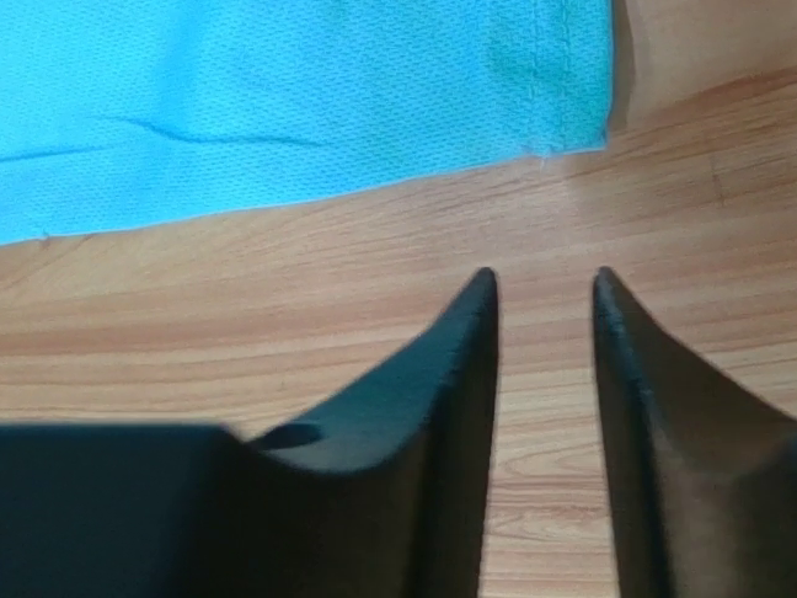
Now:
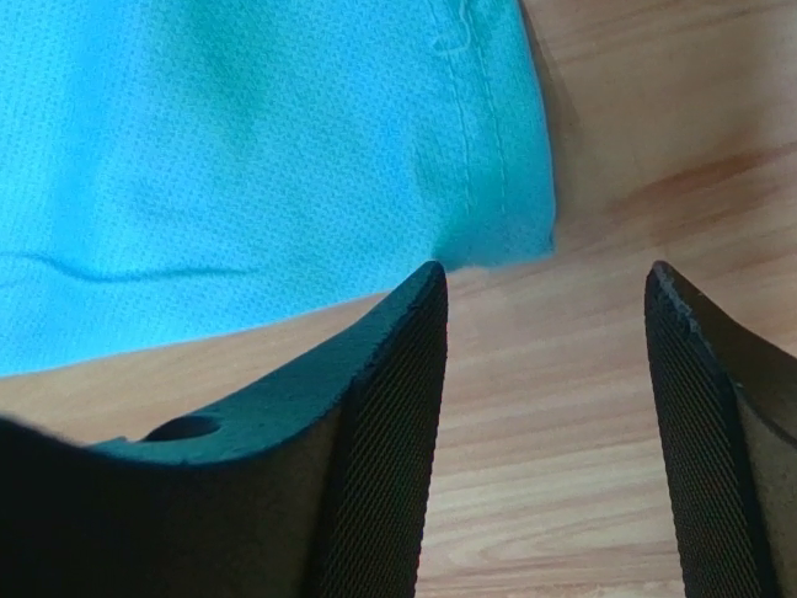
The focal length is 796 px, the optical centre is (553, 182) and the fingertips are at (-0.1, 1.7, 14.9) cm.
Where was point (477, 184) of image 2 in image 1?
[542, 71]
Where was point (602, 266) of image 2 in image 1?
[652, 170]
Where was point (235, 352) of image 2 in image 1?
[302, 231]
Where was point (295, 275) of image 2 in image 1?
[366, 150]
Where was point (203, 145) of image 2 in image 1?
[299, 19]
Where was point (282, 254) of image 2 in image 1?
[356, 130]
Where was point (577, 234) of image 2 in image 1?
[632, 136]
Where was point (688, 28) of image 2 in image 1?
out of view
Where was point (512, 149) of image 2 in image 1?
[578, 41]
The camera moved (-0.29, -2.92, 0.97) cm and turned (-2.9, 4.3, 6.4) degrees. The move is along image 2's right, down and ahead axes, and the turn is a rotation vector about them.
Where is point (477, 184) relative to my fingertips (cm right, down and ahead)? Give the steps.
In image 1: (542, 71)
Lens distortion: small
Corrected for the turn = (542, 71) rotated by (2.9, -4.3, -6.4) degrees = (467, 34)
Shift in y = 34 − 184 = -150 px
Pixels from centre = 34 − 182 = -148 px
Depth = (focal length × move down − pixels from centre × move ahead) ÷ shift = (796 × (-2.92) − (-148) × 0.97) ÷ (-150) = (-2324.32 − (-143.56)) ÷ (-150) = -2180.76 ÷ (-150) = 14.5 cm
Right of the camera = (x − centre x) × depth ÷ focal length = (477 − 553) × 14.5 ÷ 796 = -1.4 cm
Down from the camera = (y − centre y) × depth ÷ focal length = (184 − 182) × 14.5 ÷ 796 = 0.0 cm
Offset = (right, down, depth) − fingertips = (-1.4, 0.0, 14.5) − (-0.1, 1.7, 14.9) = (-1.3, -1.7, -0.4) cm
Between the fingers? maybe
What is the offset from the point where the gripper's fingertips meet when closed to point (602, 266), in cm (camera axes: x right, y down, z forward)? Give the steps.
In image 1: (652, 170)
Lens distortion: small
Corrected for the turn = (652, 170) rotated by (2.9, -4.3, -6.4) degrees = (588, 122)
Shift in y = 122 − 266 = -144 px
Pixels from centre = 122 − 182 = -60 px
Depth = (focal length × move down − pixels from centre × move ahead) ÷ shift = (796 × (-2.92) − (-60) × 0.97) ÷ (-144) = (-2324.32 − (-58.2)) ÷ (-144) = -2266.12 ÷ (-144) = 15.7 cm
Right of the camera = (x − centre x) × depth ÷ focal length = (602 − 553) × 15.7 ÷ 796 = 1.0 cm
Down from the camera = (y − centre y) × depth ÷ focal length = (266 − 182) × 15.7 ÷ 796 = 1.7 cm
Offset = (right, down, depth) − fingertips = (1.0, 1.7, 15.7) − (-0.1, 1.7, 14.9) = (1.1, 0.0, 0.8) cm
Between the fingers? maybe
